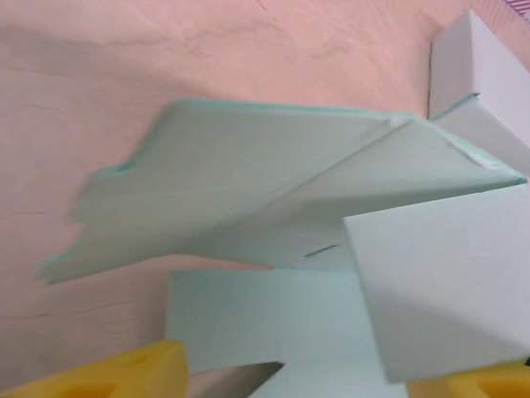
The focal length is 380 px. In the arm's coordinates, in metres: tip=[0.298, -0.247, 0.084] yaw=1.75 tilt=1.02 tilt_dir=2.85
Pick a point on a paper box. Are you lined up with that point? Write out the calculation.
Paper box: at (485, 99)
Going straight down, the gripper lands at: (296, 360)
Error right in the image ≈ 0.184 m
Error up in the image ≈ 0.181 m
Image right, in the arm's axes = (cos(yaw), sin(yaw)) = (cos(1.75), sin(1.75)) = (-0.178, 0.984)
Image up, in the arm's axes = (-sin(yaw), cos(yaw)) = (-0.984, -0.178)
Move = error right × image right + error up × image up = 0.184 × (-0.178, 0.984) + 0.181 × (-0.984, -0.178) = (-0.211, 0.149) m
Goal = tip + move = (0.298, -0.247) + (-0.211, 0.149) = (0.087, -0.098) m
Length of the move = √((-0.211)² + 0.149²) = 0.258 m
Lined up (within 0.02 m)? 0.258 ≥ 0.02, so no
